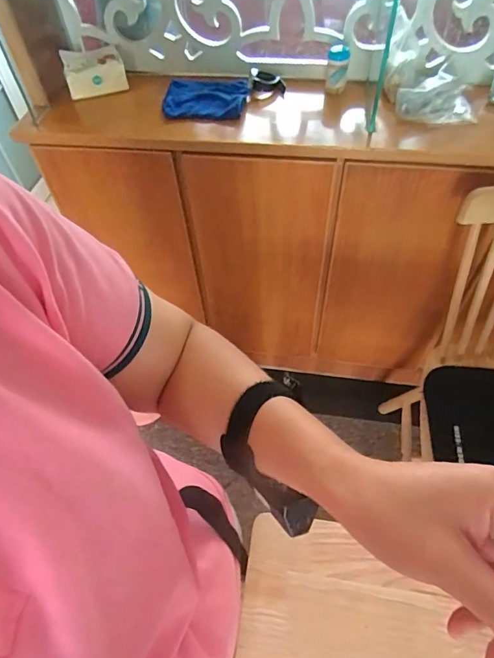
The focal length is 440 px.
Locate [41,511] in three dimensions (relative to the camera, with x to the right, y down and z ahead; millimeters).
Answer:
(-99, 87, 220)

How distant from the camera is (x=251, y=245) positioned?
98.8 cm

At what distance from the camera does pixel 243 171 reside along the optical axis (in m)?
0.852

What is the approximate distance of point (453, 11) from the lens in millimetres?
789

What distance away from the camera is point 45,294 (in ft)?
0.770

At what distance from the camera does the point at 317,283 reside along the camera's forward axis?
3.470 ft

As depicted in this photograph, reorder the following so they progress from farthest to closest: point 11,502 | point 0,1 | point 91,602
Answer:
point 0,1 → point 91,602 → point 11,502

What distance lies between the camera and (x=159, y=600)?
0.956 ft

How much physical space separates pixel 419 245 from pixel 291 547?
645 millimetres

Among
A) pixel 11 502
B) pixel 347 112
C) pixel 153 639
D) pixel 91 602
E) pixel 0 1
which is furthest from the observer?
pixel 347 112

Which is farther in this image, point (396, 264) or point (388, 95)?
point (396, 264)

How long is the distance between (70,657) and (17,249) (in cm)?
20.3

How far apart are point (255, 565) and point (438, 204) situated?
69.6 cm

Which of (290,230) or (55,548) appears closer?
(55,548)

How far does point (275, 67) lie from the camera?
96.1 cm

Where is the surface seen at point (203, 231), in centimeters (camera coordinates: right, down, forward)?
(-9.9, -22.4, 97.9)

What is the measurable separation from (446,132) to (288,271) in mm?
431

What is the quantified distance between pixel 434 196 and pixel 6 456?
0.836 meters

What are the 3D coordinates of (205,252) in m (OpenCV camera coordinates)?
(-0.098, -0.182, 1.021)

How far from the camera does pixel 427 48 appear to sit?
2.886 ft

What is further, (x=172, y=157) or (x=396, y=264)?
(x=396, y=264)

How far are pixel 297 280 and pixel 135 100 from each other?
55.3 cm

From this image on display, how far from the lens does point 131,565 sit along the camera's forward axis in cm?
26.7
